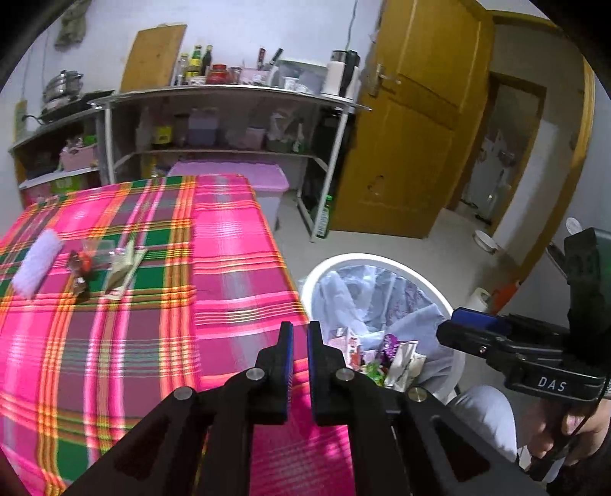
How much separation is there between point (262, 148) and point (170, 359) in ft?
3.919

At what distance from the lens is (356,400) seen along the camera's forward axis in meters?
0.064

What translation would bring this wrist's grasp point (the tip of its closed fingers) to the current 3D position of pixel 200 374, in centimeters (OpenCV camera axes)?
(-7.8, 4.7, 2.2)

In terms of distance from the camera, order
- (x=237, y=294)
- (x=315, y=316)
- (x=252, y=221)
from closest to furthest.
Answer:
1. (x=237, y=294)
2. (x=315, y=316)
3. (x=252, y=221)

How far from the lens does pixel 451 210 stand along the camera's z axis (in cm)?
247.6

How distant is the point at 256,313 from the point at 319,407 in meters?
0.153

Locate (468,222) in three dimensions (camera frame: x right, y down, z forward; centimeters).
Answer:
(202.5, -54.3, 232.1)

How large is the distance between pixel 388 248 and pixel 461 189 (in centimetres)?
190.9

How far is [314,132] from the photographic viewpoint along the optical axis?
1.181 m

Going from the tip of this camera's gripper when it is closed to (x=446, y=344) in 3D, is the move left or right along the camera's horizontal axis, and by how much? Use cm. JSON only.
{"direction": "right", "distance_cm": 10.1}

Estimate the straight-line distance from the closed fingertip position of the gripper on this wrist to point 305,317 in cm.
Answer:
9.0

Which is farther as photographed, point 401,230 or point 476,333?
point 401,230

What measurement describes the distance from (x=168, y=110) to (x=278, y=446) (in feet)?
4.357

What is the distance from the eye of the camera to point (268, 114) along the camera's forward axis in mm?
1098

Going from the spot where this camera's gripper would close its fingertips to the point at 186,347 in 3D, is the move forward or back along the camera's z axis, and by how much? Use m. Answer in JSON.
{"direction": "forward", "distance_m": 0.036}

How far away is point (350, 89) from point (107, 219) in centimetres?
92.6

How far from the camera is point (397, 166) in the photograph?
1.157m

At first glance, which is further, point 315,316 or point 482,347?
point 315,316

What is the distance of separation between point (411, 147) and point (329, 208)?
1.975 ft

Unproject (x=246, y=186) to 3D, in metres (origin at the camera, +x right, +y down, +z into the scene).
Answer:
(-0.107, -0.153, 0.421)

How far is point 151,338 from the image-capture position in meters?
0.163

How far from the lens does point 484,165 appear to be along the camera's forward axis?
2.195 meters

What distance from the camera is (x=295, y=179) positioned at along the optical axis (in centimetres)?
144.6

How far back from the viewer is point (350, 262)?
1.153ft

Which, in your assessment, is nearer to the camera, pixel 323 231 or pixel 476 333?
pixel 476 333

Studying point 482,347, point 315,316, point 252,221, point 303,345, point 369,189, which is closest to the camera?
point 482,347

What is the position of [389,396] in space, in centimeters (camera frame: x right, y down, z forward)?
(3.0, 4.5, 6.8)
